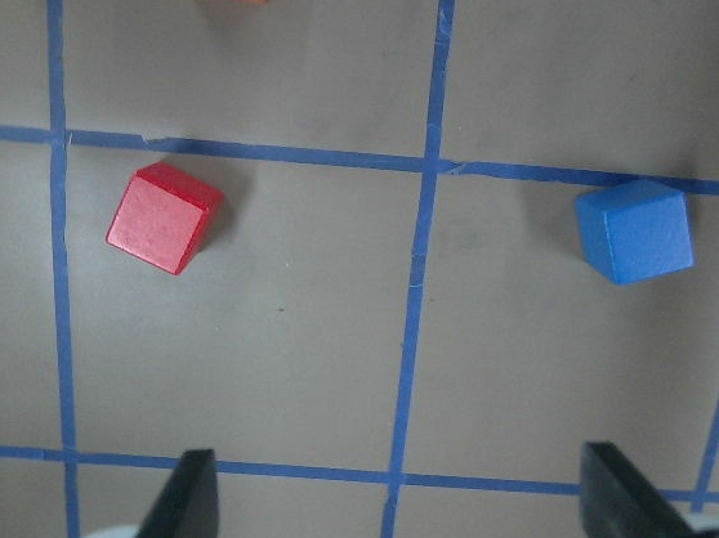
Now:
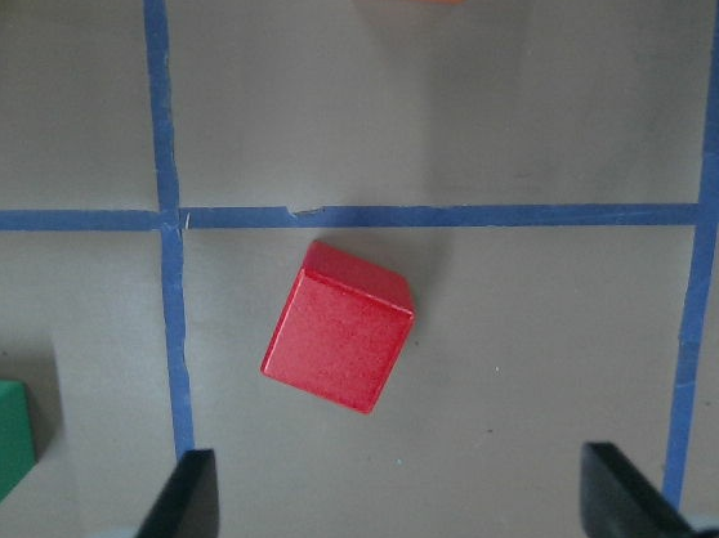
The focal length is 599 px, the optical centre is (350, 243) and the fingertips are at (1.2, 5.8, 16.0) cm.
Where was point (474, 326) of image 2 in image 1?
[271, 232]
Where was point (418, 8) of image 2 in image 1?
[235, 3]
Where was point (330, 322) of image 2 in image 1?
[152, 210]
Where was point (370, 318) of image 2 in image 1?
[179, 209]
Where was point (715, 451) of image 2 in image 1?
[438, 335]
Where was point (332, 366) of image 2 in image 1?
[152, 240]
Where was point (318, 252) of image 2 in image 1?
[156, 166]
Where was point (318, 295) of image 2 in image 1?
[144, 190]
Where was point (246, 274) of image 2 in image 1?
[111, 181]
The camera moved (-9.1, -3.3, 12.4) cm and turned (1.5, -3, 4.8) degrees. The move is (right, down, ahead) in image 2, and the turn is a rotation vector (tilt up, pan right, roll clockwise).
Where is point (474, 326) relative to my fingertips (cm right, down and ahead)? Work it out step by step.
In image 1: (271, 232)
Lens distortion: small
With the camera's turn undone = (271, 232) rotated by (-1.5, 3, -4.8) degrees = (303, 253)
Parallax in x = 303 - 474 = -171 px
Pixels from centre = 303 - 350 = -47 px
Depth = (focal length * move right - pixels from centre * move ahead) / parallax = (599 * (-9.1) - (-47) * 12.4) / (-171) = (-5450.9 - (-582.8)) / (-171) = -4868.1 / (-171) = 28.5 cm
Right of the camera = (x - centre x) * depth / focal length = (474 - 350) * 28.5 / 599 = 5.9 cm
Down from the camera = (y - centre y) * depth / focal length = (326 - 243) * 28.5 / 599 = 3.9 cm
Offset = (right, down, depth) - fingertips = (5.9, 3.9, 28.5) - (1.2, 5.8, 16.0) = (4.7, -1.9, 12.5) cm
Between the fingers? no
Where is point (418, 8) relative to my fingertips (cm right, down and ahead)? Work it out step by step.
In image 1: (235, 3)
Lens distortion: small
With the camera's turn undone = (235, 3) rotated by (-1.5, 3, -4.8) degrees = (250, 32)
Parallax in x = 250 - 418 = -168 px
Pixels from centre = 250 - 350 = -100 px
Depth = (focal length * move right - pixels from centre * move ahead) / parallax = (599 * (-9.1) - (-100) * 12.4) / (-168) = (-5450.9 - (-1240)) / (-168) = -4210.9 / (-168) = 25.1 cm
Right of the camera = (x - centre x) * depth / focal length = (418 - 350) * 25.1 / 599 = 2.8 cm
Down from the camera = (y - centre y) * depth / focal length = (8 - 243) * 25.1 / 599 = -9.8 cm
Offset = (right, down, depth) - fingertips = (2.8, -9.8, 25.1) - (1.2, 5.8, 16.0) = (1.6, -15.6, 9.1) cm
Between the fingers? no
